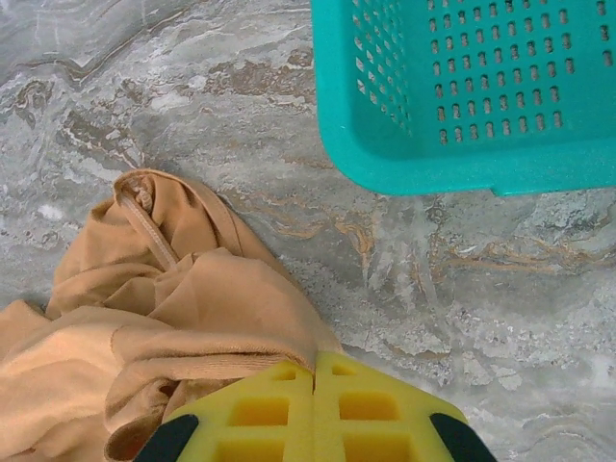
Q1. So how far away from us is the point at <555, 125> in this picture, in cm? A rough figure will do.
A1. The depth is 21 cm.

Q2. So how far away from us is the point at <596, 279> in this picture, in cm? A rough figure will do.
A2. The depth is 20 cm.

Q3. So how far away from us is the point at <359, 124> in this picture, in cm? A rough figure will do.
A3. The depth is 16 cm.

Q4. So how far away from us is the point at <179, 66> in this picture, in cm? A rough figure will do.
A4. The depth is 31 cm.

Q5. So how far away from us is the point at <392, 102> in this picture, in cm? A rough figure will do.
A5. The depth is 20 cm.

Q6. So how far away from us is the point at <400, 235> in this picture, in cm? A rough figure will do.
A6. The depth is 24 cm.

